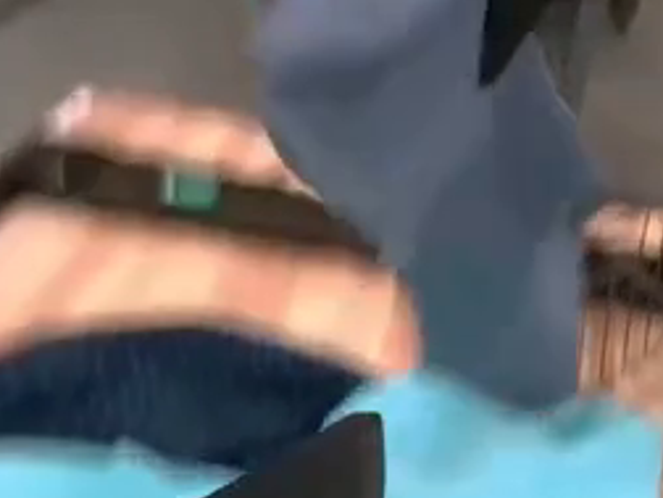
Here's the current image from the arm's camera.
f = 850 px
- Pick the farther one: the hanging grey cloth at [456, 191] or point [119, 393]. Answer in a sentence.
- The farther one is point [119, 393].
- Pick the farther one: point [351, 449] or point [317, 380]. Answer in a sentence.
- The farther one is point [317, 380].
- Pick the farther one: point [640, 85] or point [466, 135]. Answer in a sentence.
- The farther one is point [640, 85].
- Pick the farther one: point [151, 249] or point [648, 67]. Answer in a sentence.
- The farther one is point [648, 67].
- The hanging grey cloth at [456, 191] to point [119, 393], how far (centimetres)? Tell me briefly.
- Estimated: 34.4 centimetres.
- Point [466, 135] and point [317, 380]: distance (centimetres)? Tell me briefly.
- Best guess: 34.5 centimetres.
